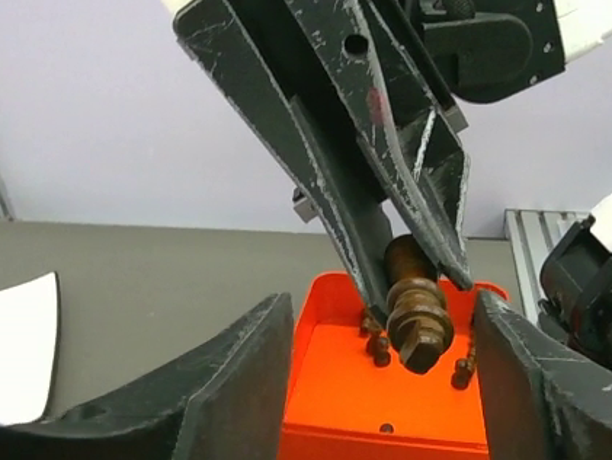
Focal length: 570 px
lateral offset of the orange tray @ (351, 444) from the gripper fingers in centimetres?
Left 2.0 cm

How far forward, along the gripper's axis, is the orange tray from the tips of the jaws in centimetres?
6.2 cm

